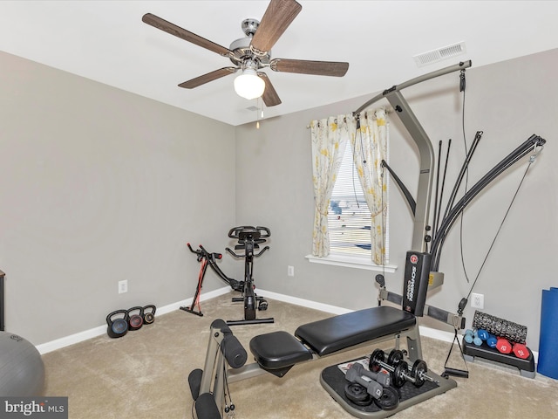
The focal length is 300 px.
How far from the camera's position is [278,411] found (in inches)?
71.8

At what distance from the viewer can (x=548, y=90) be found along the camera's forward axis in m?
2.36

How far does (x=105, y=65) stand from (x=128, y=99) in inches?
22.4

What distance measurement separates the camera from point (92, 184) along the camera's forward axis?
9.50ft

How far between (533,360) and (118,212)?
380cm

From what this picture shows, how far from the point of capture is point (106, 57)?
247 cm

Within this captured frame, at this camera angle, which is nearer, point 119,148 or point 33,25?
point 33,25

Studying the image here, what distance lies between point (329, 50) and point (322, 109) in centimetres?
125

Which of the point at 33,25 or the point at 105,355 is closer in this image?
the point at 33,25

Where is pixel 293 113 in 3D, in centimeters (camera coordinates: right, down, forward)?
(18, -122, 383)

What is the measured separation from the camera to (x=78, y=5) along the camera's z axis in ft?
6.05

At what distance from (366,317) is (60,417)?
197 centimetres

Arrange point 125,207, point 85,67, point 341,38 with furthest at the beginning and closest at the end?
point 125,207, point 85,67, point 341,38

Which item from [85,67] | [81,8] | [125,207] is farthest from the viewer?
[125,207]

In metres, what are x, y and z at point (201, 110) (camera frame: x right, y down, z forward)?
(-0.97, -1.24, 3.76)

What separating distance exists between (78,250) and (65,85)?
1.50m

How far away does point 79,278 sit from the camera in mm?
2805

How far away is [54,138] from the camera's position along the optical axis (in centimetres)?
264

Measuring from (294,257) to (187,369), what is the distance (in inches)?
75.2

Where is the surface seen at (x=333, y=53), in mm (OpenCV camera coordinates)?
(440, -1256, 2412)

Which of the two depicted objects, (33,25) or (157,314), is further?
(157,314)

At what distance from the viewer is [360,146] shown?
128 inches

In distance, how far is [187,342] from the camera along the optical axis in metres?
2.73
